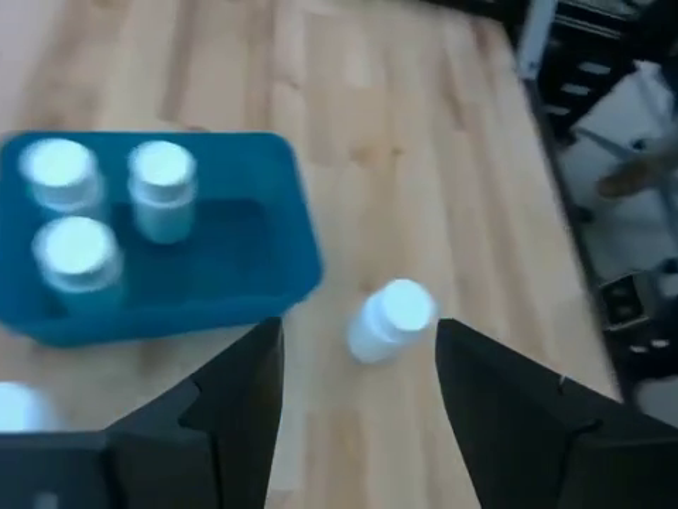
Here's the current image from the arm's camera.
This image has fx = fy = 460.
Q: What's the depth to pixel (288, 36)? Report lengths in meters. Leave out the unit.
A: 0.521
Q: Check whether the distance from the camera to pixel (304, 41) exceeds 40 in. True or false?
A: false
